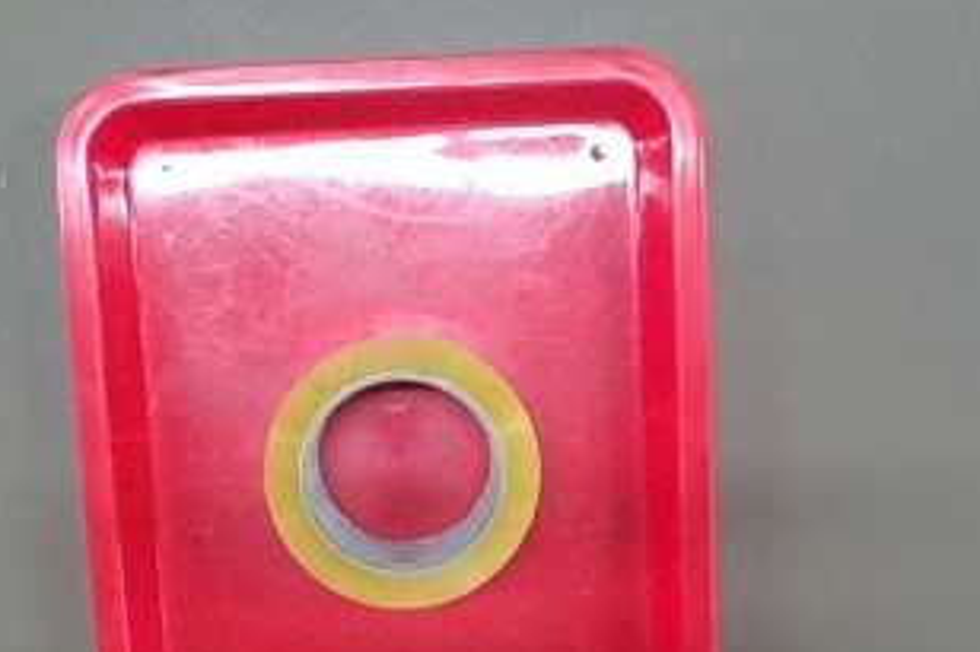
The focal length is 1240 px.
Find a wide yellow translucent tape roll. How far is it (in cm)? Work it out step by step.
Location: (383, 570)
Edge pixels: (265, 472), (539, 472)
Size in the image = 539 − 265 = 274 px
Actual size ≈ 11.1 cm
Distance from the camera = focal length × actual size ÷ size in the image = 1240 × 11.1 ÷ 274 = 50.2 cm
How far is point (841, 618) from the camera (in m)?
0.563
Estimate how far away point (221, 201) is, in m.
0.533
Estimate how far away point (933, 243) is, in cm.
54.3
